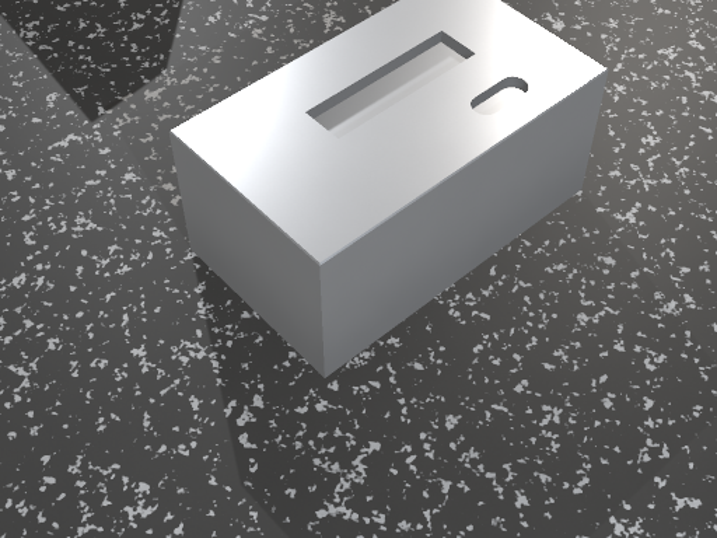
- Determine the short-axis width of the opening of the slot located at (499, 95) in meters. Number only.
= 0.01
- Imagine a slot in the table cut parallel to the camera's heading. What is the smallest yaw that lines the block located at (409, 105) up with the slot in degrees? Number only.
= 48
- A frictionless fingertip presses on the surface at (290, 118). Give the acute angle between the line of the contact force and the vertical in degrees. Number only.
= 0
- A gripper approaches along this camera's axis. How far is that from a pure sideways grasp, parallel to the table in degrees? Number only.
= 51
